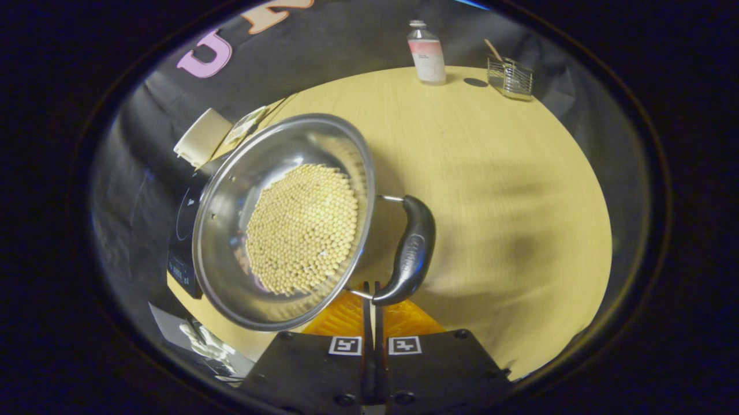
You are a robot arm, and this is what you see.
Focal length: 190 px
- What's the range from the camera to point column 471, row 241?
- 16 cm.
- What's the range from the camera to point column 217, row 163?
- 29 cm.
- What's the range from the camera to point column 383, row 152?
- 24 cm.
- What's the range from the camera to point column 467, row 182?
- 19 cm.
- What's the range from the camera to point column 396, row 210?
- 20 cm.
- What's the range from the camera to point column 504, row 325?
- 12 cm.
